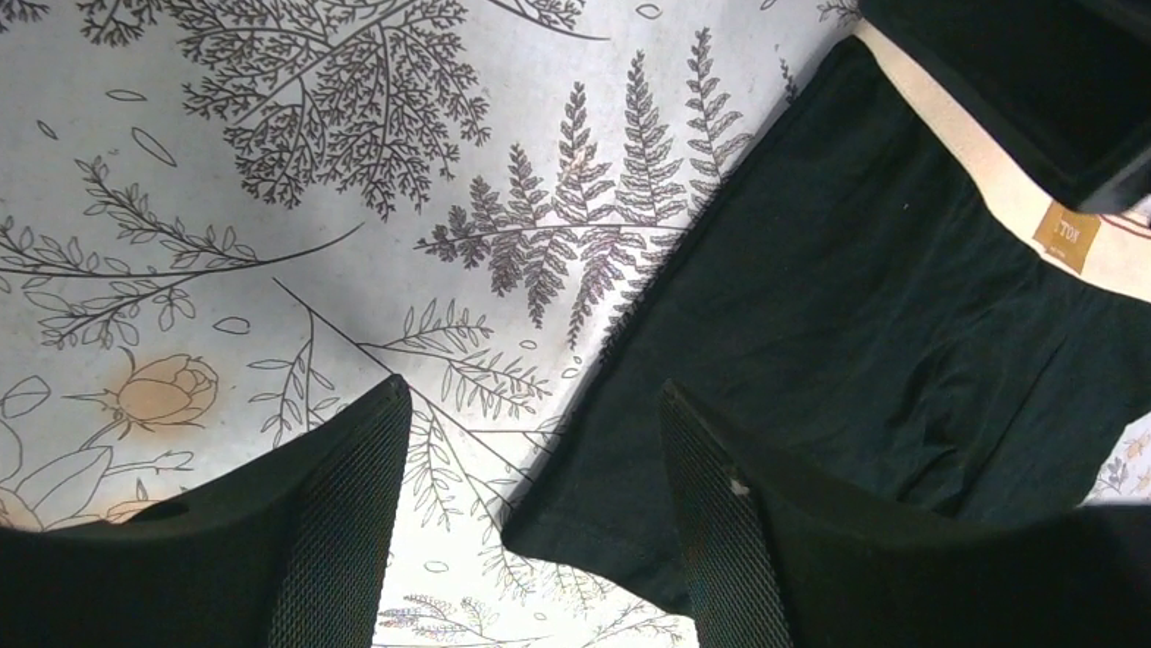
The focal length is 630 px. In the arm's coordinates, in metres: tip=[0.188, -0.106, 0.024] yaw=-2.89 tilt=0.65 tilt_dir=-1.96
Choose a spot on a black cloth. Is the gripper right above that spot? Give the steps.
Black cloth: at (864, 320)
Spot straight below the gripper: (504, 354)
Gap right in the image ≈ 0.128 m
Gap up in the image ≈ -0.008 m (measured in the arm's xy plane; from this camera angle, the point appears above the landing spot)
Image right, in the arm's axes = (cos(yaw), sin(yaw)) = (cos(-2.89), sin(-2.89)) = (-0.969, -0.249)
Image up, in the arm's axes = (-sin(yaw), cos(yaw)) = (0.249, -0.969)
Move = gap right * image right + gap up * image up = 0.128 * (-0.969, -0.249) + (-0.008) * (0.249, -0.969) = (-0.126, -0.024) m
New position = tip + move = (0.188, -0.106) + (-0.126, -0.024) = (0.062, -0.130) m
Distance to move = sqrt((-0.126)^2 + (-0.024)^2) = 0.128 m
Lined up (within 0.02 m)? 0.128 >= 0.02, so no
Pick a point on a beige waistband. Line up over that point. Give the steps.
Beige waistband: at (1106, 249)
Spot straight below the gripper: (504, 354)
Gap right in the image ≈ 0.277 m
Gap up in the image ≈ -0.001 m
Image right, in the arm's axes = (cos(yaw), sin(yaw)) = (cos(-2.89), sin(-2.89)) = (-0.969, -0.249)
Image up, in the arm's axes = (-sin(yaw), cos(yaw)) = (0.249, -0.969)
Move = gap right * image right + gap up * image up = 0.277 * (-0.969, -0.249) + (-0.001) * (0.249, -0.969) = (-0.269, -0.068) m
New position = tip + move = (0.188, -0.106) + (-0.269, -0.068) = (-0.081, -0.174) m
Distance to move = sqrt((-0.269)^2 + (-0.068)^2) = 0.277 m
Already lined up (within 0.02 m)? 0.277 >= 0.02, so no
